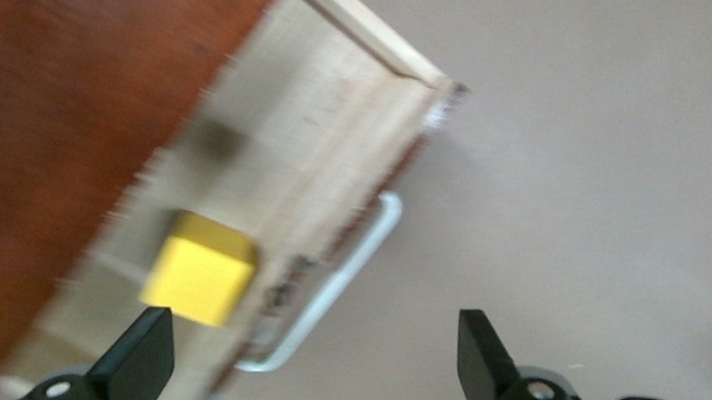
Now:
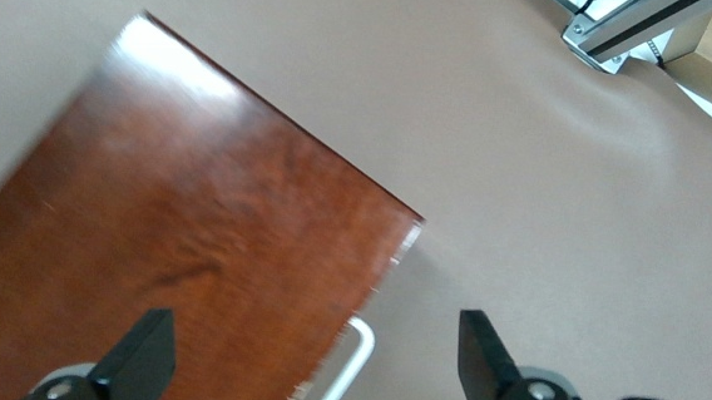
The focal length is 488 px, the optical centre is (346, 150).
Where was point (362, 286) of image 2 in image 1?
[240, 22]
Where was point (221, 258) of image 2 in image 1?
out of view
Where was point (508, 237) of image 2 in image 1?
[454, 18]
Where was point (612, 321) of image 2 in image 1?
[556, 120]
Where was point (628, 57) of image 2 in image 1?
out of view
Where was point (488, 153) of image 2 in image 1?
out of view
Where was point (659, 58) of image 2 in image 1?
out of view
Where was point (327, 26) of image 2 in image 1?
out of view
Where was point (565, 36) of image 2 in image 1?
out of view
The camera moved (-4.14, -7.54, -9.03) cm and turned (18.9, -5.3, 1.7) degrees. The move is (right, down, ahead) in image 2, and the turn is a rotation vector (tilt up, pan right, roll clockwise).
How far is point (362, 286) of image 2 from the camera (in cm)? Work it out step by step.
Same point in image 1: (240, 22)
Lens distortion: small
Without the rotation = (240, 22) rotated by (-18.9, 5.3, -1.7) degrees = (288, 189)
Parallax in y = 189 − 286 = -97 px
Pixels from centre = 189 − 150 = 39 px
Depth = (focal length × move down − pixels from centre × move ahead) ÷ parallax = (488 × (-7.54) − 39 × (-9.03)) ÷ (-97) = (-3679.52 − (-352.17)) ÷ (-97) = -3327.35 ÷ (-97) = 34.3 cm
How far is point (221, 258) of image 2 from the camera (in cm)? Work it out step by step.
Same point in image 1: out of view, so can't triangulate
Depth by eye ≈ 33.6 cm
